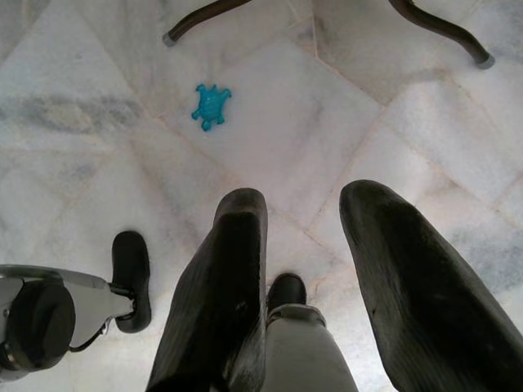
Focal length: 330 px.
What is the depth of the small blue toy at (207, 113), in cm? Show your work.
Actual size ≈ 9.2 cm
Edges: (203, 130), (215, 85)
Apparent size = √((215 - 203)² + (130 - 85)²) = 47 px
Depth = focal length × actual size / apparent size = 330 × 9.2 / 47 = 64.6 cm
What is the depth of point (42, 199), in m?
0.678
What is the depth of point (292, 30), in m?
0.659
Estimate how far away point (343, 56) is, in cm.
64.9
